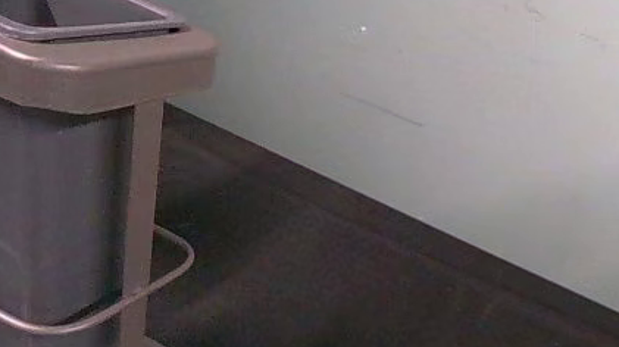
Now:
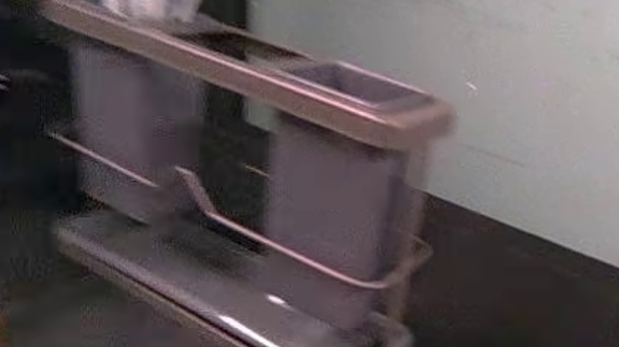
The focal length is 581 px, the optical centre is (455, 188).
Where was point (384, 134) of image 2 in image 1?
[32, 82]
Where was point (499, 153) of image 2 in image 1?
[392, 109]
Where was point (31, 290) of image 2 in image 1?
out of view
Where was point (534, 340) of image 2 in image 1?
out of view
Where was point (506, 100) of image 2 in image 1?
[402, 48]
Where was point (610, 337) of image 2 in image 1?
out of view
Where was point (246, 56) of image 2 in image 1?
out of view
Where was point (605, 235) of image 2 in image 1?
[504, 209]
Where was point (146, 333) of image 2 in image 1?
out of view
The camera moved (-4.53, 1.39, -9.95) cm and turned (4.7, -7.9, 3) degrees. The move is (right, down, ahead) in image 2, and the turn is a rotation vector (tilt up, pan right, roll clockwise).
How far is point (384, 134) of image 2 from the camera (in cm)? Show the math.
Same point in image 1: (32, 82)
Lens distortion: too large to triangulate
Depth by eye ≈ 23.7 cm
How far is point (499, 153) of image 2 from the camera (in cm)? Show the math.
Same point in image 1: (392, 109)
Lens distortion: small
Corrected for the turn = (392, 109) rotated by (-4.7, 7.9, -3) degrees = (470, 159)
Shift in x = 470 - 499 = -29 px
Pixels from centre = 470 - 455 = 15 px
Depth = (focal length * move right - pixels from centre * move ahead) / shift = (581 * (-4.53) - 15 * (-9.95)) / (-29) = (-2631.93 - (-149.25)) / (-29) = -2482.68 / (-29) = 85.6 cm
